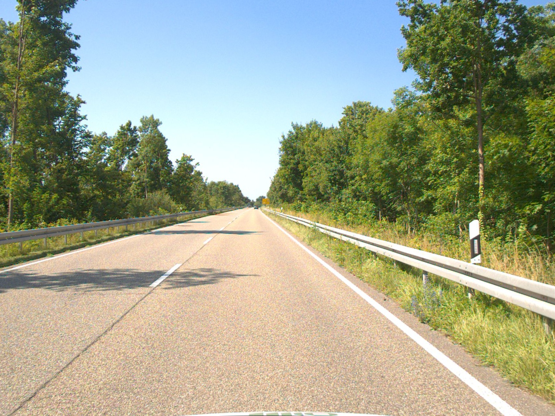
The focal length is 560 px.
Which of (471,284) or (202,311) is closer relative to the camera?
(471,284)

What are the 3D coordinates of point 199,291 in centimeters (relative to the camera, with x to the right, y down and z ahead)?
(-137, 141, 986)

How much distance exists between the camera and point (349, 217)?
26327 mm

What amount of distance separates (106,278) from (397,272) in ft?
19.4

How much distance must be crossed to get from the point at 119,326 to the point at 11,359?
1.67 meters

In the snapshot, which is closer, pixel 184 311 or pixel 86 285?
pixel 184 311

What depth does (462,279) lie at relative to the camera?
7764 millimetres

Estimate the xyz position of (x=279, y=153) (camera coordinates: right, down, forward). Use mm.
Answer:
(274, -7071, 75635)

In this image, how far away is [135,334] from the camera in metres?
6.60

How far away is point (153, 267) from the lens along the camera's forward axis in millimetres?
13637

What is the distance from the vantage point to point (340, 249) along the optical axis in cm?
1557

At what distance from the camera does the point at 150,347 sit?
5988 mm

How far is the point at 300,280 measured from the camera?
452 inches

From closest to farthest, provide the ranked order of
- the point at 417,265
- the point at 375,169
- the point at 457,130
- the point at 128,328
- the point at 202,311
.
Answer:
the point at 128,328 → the point at 202,311 → the point at 417,265 → the point at 457,130 → the point at 375,169

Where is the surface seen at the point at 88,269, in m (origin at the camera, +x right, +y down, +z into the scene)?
(-4.45, 1.39, 13.11)

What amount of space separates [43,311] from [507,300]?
20.5ft

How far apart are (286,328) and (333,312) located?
123 cm

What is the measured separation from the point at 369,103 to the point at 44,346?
53790mm

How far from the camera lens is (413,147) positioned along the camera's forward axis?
29.1m

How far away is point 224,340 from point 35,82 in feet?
88.5

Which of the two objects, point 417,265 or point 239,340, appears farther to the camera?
point 417,265

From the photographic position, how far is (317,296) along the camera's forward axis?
9.59m

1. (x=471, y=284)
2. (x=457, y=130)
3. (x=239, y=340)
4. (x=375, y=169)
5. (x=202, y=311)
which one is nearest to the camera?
(x=239, y=340)
